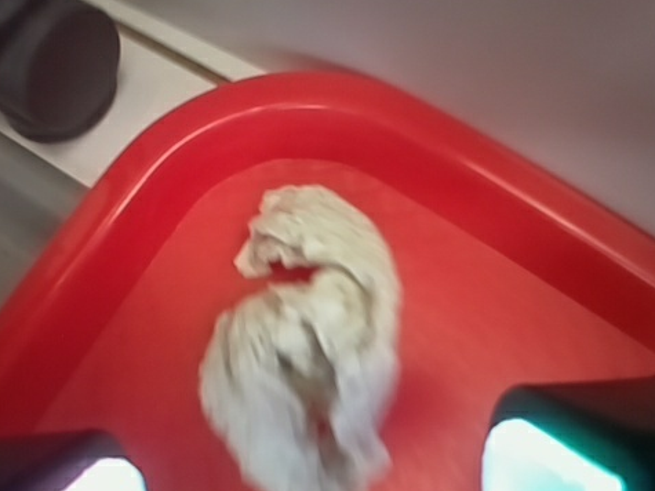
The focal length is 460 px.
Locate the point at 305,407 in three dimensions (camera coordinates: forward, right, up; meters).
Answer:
(0.096, -0.005, -0.035)

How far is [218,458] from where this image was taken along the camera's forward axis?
11.0 cm

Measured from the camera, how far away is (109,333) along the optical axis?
121 mm

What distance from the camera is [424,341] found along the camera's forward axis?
0.122 meters

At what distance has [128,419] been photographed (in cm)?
11.3

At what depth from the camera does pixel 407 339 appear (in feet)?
0.401

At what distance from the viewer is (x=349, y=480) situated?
0.096 metres

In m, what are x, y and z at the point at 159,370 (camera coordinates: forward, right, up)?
(0.117, -0.045, -0.033)

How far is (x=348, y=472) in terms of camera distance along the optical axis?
9.6cm

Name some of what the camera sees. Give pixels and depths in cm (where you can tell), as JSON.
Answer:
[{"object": "red tray", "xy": [355, 117]}, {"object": "white paper", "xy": [306, 357], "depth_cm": 9.8}]

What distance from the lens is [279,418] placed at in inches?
3.76
